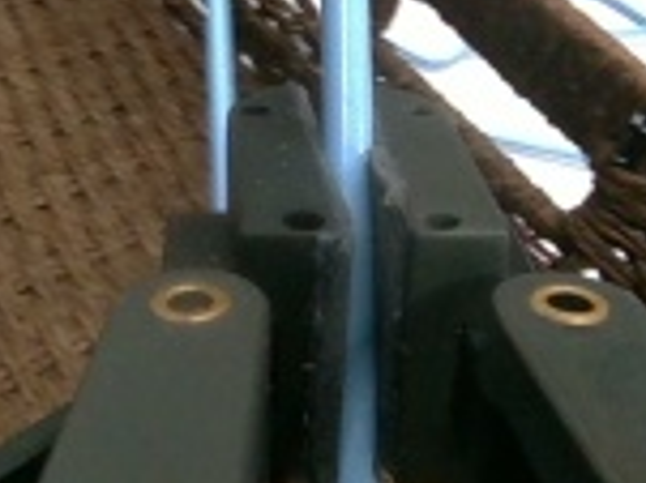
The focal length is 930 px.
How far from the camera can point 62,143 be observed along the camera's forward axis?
304 mm

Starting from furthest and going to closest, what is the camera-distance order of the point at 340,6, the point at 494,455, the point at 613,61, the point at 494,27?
the point at 494,27 > the point at 613,61 > the point at 340,6 > the point at 494,455

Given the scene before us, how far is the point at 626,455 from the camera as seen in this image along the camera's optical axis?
0.210ft

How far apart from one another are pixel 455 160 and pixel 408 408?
27 mm

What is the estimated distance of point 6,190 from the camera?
0.940ft

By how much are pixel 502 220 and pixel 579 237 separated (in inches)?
6.73

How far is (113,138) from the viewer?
0.31m

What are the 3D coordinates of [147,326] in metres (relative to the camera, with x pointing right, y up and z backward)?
(-0.014, -0.007, -0.075)

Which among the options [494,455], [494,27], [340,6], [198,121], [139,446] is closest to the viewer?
[139,446]

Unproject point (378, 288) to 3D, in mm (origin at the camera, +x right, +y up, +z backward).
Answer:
(6, -5, -95)

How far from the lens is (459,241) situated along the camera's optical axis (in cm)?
8.6

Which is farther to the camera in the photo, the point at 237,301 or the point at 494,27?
the point at 494,27

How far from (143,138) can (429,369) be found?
0.785ft

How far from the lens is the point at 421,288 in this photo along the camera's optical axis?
0.09 meters

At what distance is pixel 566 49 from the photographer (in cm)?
23.5

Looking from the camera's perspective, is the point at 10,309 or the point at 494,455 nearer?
the point at 494,455

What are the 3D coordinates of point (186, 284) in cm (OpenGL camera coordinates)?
(-1.2, -0.4, -8.1)

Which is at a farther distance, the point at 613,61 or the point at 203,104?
the point at 203,104

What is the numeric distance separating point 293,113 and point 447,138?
0.79 inches

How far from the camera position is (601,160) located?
9.40 inches

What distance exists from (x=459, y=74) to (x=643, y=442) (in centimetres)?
32.8

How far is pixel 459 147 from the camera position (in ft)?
0.34
